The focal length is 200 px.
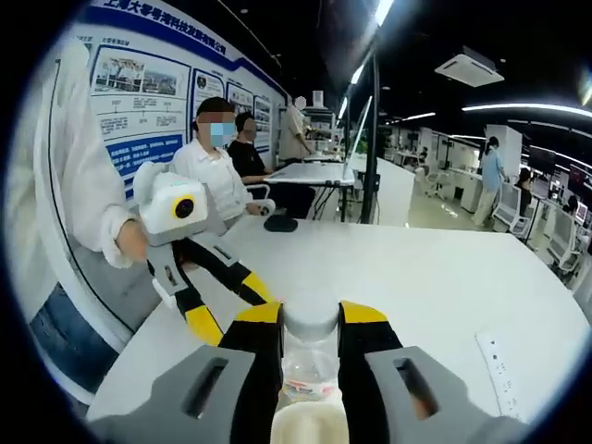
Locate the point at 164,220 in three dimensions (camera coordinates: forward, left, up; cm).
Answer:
(14.9, 13.6, -0.5)

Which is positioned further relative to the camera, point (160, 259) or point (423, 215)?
point (423, 215)

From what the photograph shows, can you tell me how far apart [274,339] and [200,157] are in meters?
0.830

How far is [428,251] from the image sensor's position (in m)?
0.462

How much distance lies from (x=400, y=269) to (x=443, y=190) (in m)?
4.636

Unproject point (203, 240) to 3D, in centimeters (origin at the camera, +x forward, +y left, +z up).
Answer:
(19.5, 11.7, -2.8)

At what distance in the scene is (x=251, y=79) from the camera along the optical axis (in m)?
2.812

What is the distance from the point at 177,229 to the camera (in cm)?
16.8

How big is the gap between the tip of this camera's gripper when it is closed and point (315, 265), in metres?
0.290

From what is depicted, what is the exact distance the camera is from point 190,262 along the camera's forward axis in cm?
19.7

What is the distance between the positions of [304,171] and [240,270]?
51.8cm

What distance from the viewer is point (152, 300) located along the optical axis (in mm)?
266

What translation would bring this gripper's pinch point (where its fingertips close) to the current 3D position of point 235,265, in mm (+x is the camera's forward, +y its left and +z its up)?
(61, 86, 3)

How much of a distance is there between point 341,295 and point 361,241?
217 millimetres

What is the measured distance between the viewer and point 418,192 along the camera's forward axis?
4.146m

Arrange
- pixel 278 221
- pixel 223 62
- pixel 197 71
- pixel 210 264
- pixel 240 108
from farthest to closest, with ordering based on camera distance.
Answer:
pixel 240 108 → pixel 223 62 → pixel 197 71 → pixel 278 221 → pixel 210 264

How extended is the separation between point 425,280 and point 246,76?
3.674m

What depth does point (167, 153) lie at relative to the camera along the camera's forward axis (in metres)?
1.465

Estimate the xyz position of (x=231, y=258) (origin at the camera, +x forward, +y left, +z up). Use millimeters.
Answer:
(195, 81, -46)

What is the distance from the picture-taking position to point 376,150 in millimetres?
605

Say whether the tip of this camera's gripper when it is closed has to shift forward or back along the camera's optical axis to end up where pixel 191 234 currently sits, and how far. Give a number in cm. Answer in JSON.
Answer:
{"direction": "forward", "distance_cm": 6.4}

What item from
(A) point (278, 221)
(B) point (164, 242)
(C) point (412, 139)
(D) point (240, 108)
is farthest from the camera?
(C) point (412, 139)

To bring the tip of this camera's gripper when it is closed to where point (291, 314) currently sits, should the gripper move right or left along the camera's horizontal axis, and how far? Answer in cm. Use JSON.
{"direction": "left", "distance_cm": 2.0}

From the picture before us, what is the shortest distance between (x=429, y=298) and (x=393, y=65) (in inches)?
162.47

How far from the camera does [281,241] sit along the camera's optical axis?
50.3cm

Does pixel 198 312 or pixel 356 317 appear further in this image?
pixel 198 312

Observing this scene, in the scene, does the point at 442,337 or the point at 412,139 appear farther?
the point at 412,139
